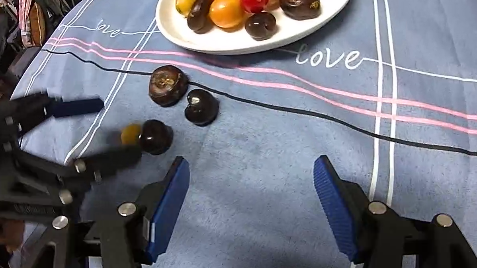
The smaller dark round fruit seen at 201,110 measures 2.8 cm across.
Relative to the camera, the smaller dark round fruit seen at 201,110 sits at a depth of 21.2 cm.
